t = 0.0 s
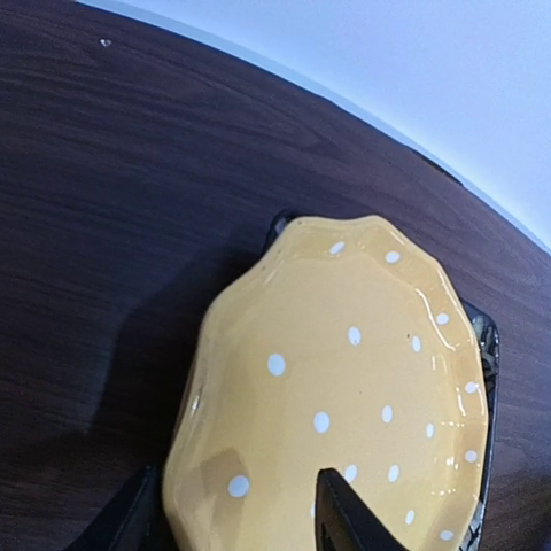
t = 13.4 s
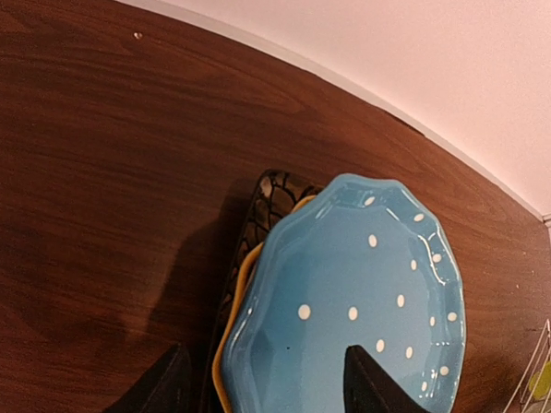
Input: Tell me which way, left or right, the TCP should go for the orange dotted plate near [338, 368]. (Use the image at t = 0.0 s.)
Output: right
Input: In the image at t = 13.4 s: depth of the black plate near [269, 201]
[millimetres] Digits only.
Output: 178
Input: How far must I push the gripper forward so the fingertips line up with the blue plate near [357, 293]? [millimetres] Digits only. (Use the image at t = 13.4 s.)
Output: 66
